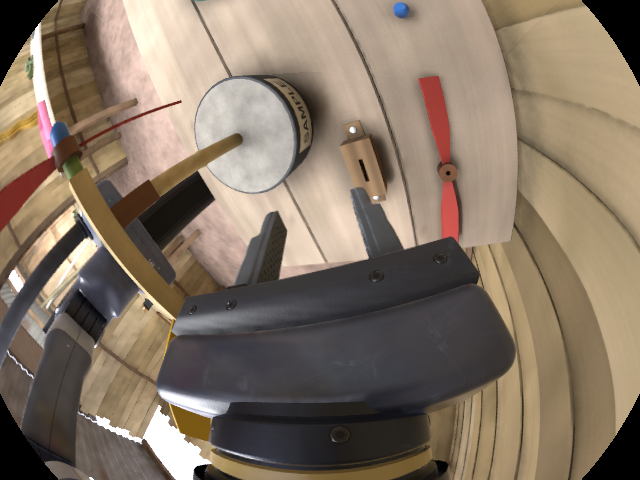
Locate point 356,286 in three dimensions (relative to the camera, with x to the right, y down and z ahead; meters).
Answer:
(0.011, 0.014, 0.061)

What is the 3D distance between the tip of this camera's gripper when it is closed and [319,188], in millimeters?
185

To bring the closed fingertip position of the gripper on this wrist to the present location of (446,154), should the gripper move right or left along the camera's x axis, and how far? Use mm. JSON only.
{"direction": "right", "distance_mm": 165}

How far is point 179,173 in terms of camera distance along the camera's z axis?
0.533 ft

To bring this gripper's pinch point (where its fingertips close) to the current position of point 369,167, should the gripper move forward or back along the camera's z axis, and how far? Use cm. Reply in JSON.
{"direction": "forward", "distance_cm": 10.1}

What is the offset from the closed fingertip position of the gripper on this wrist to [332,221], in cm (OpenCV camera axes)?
(2.4, -1.1, 21.0)

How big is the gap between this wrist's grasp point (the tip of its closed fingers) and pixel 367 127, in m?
0.168

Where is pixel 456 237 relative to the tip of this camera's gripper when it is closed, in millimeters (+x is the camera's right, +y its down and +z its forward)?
(218, 17, 136)

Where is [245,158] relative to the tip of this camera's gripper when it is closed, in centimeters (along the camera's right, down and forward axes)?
(-9.7, -8.8, 10.5)

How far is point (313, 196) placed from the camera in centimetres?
34.3

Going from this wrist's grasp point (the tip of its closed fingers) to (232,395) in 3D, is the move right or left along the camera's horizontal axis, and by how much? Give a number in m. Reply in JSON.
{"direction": "left", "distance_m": 0.020}

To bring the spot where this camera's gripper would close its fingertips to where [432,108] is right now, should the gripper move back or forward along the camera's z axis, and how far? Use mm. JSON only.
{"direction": "forward", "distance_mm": 39}

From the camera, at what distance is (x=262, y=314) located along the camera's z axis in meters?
0.062

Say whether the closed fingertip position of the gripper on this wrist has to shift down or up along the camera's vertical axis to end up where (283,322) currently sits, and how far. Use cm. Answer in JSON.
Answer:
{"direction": "down", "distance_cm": 4.5}

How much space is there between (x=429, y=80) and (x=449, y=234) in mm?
228

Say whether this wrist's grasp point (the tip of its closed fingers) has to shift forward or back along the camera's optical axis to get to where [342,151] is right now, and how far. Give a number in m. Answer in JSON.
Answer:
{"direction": "forward", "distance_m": 0.097}

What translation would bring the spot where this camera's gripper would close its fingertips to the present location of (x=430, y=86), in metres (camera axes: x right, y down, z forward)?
(0.130, -0.156, 0.024)

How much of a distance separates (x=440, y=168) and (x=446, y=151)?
24 millimetres

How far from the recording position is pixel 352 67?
19.9cm
